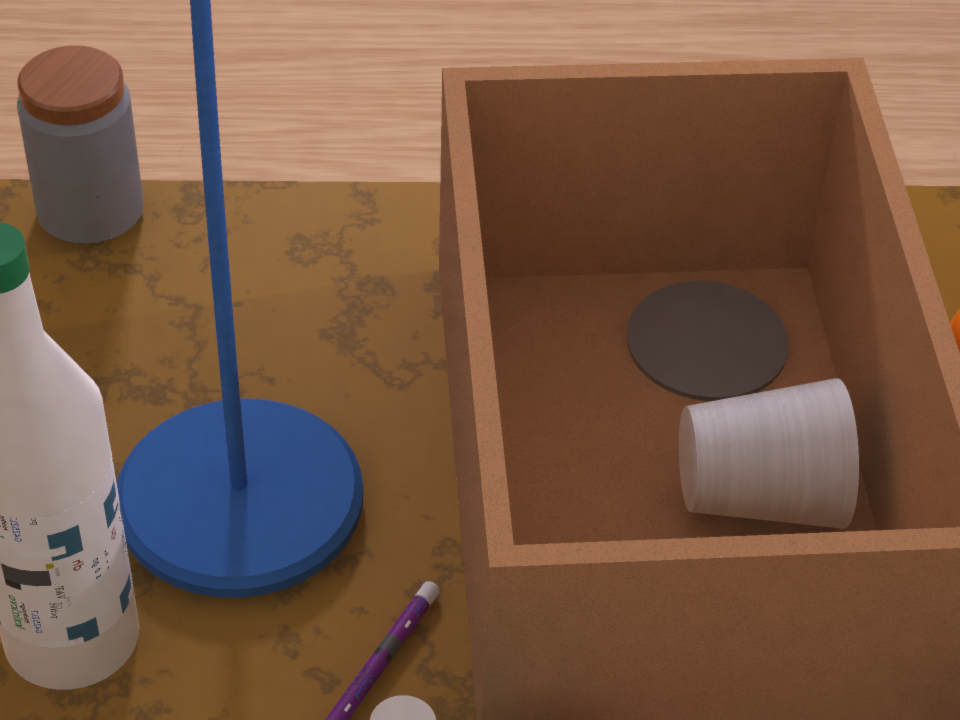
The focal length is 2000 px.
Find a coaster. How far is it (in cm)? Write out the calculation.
Position in the image: (707, 340)
Edge pixels: (627, 341), (788, 341)
Span in pixels = 788 - 627 = 161 px
Actual span ~ 10.4 cm
Depth = focal length * actual span / span in pixels = 2000 * 10.4 / 161 = 129.2 cm
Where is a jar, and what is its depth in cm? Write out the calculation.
Position in the image: (80, 144)
Edge pixels: (64, 46), (97, 242)
Span in pixels = sqrt((97 - 64)**2 + (242 - 46)**2) = 199 px
Actual span ~ 13.1 cm
Depth = focal length * actual span / span in pixels = 2000 * 13.1 / 199 = 131.7 cm
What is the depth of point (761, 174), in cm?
128.0
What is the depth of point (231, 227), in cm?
136.1
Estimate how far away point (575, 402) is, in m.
1.26
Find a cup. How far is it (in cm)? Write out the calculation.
Position in the image: (773, 455)
Edge pixels: (679, 453), (858, 453)
Span in pixels = 858 - 679 = 179 px
Actual span ~ 10.6 cm
Depth = focal length * actual span / span in pixels = 2000 * 10.6 / 179 = 118.4 cm
